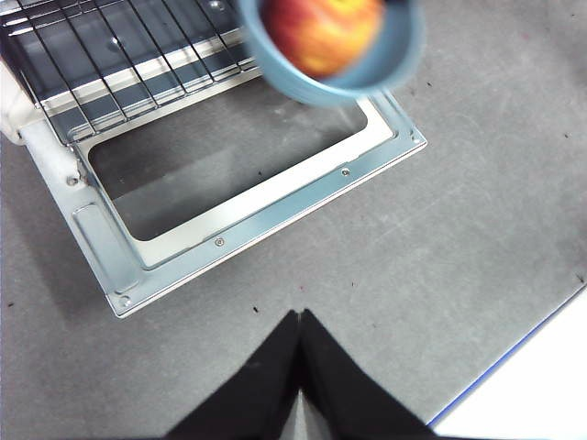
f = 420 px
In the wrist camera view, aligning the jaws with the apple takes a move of 14 millimeters to the right and 88 millimeters up.
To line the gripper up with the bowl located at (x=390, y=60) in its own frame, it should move 62 millimeters to the right and 74 millimeters up.
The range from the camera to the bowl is 292 millimeters.
